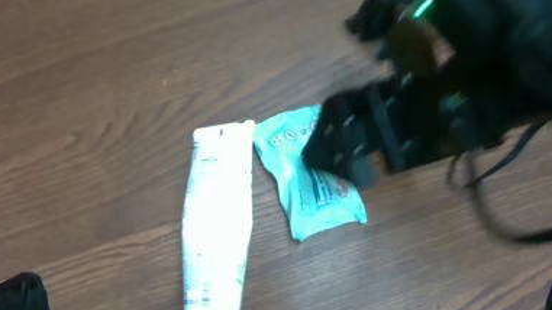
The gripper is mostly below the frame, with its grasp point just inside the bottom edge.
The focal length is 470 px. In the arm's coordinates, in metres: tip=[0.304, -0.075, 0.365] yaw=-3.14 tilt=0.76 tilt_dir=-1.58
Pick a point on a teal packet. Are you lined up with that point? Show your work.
Teal packet: pixel (320, 199)
Where the gripper would land if lowered vertically: (280, 286)
Offset right in the picture ≈ 0.038 m
Offset up in the picture ≈ 0.081 m
Picture right, in the arm's axes = (cos(yaw), sin(yaw)) = (cos(-3.14), sin(-3.14)) = (-1.000, -0.002)
Picture up, in the arm's axes = (-sin(yaw), cos(yaw)) = (0.002, -1.000)
Move = offset right × picture right + offset up × picture up = 0.038 × (-1.000, -0.002) + 0.081 × (0.002, -1.000) = (-0.038, -0.081) m
Goal = tip + move = (0.304, -0.075) + (-0.038, -0.081) = (0.266, -0.156) m
Length of the move = √((-0.038)² + (-0.081)²) = 0.089 m
Lined up (within 0.02 m)? 0.089 ≥ 0.02, so no
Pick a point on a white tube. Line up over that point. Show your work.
White tube: pixel (218, 200)
Where the gripper would land if lowered vertically: (280, 286)
Offset right in the picture ≈ -0.061 m
Offset up in the picture ≈ 0.077 m
Picture right, in the arm's axes = (cos(yaw), sin(yaw)) = (cos(-3.14), sin(-3.14)) = (-1.000, -0.002)
Picture up, in the arm's axes = (-sin(yaw), cos(yaw)) = (0.002, -1.000)
Move = offset right × picture right + offset up × picture up = -0.061 × (-1.000, -0.002) + 0.077 × (0.002, -1.000) = (0.061, -0.077) m
Goal = tip + move = (0.304, -0.075) + (0.061, -0.077) = (0.365, -0.152) m
Length of the move = √(0.061² + (-0.077)²) = 0.098 m
Lined up already (within 0.02 m)? 0.098 ≥ 0.02, so no
